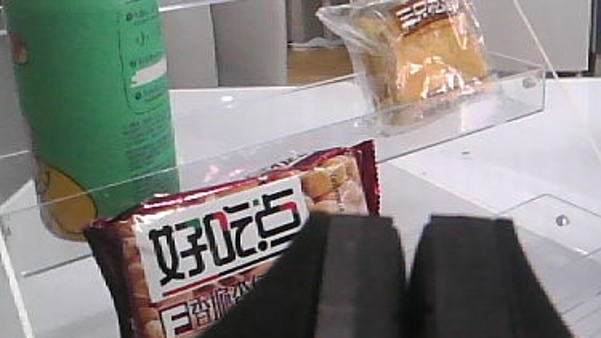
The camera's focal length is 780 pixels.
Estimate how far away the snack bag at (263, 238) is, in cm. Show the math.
Physical size ≈ 13.4 cm
Endpoints: (113, 300), (377, 193)
Apparent size = sqrt((377 - 113)^2 + (300 - 193)^2) = 285 px
Distance = focal length * physical size / apparent size = 780 * 13.4 / 285 = 36.7 cm
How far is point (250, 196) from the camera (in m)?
0.360
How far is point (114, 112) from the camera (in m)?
0.354
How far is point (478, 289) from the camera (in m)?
0.093
